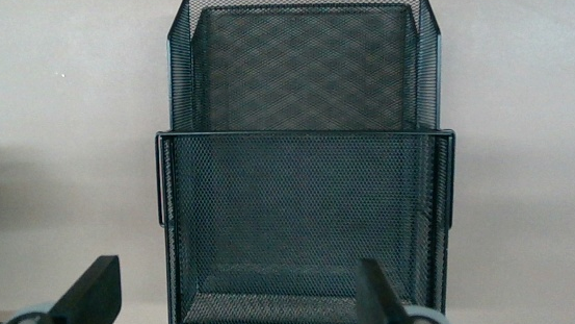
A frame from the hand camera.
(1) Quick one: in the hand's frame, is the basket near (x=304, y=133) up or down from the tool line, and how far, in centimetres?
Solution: up 2.7 cm
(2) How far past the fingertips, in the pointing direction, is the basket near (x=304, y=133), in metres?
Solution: 0.188 m
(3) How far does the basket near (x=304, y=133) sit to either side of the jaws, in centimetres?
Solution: right 4.3 cm
